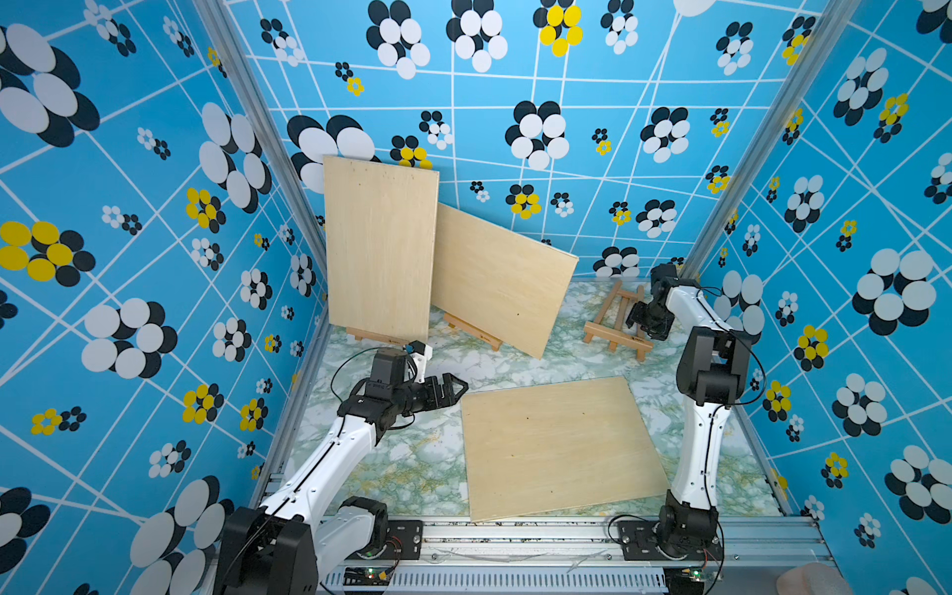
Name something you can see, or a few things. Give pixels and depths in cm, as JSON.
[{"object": "pink object corner", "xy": [805, 578], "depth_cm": 64.7}]
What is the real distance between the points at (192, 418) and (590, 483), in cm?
82.6
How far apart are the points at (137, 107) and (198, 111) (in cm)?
15.0
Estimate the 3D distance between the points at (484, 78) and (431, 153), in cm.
21.9
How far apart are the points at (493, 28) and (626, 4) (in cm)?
26.3
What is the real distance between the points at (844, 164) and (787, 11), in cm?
31.9
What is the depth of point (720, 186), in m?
0.999
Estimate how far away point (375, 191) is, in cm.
87.1
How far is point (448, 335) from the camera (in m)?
1.085
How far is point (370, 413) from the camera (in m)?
0.591
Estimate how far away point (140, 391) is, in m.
0.579
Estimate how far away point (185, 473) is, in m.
0.671
